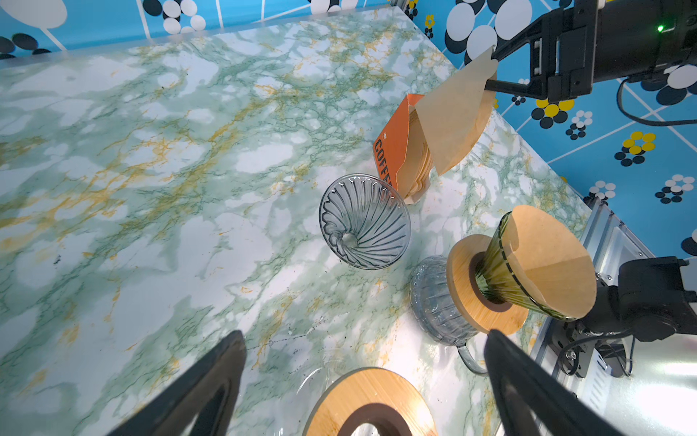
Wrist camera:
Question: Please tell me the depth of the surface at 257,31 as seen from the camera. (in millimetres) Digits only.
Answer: 464

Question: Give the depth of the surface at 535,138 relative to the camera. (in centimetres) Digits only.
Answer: 63.4

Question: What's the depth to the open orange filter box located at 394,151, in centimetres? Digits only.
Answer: 36.6

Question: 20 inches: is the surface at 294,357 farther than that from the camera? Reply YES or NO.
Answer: NO

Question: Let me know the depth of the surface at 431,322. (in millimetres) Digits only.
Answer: 303

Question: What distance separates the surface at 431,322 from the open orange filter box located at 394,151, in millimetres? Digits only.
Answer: 223

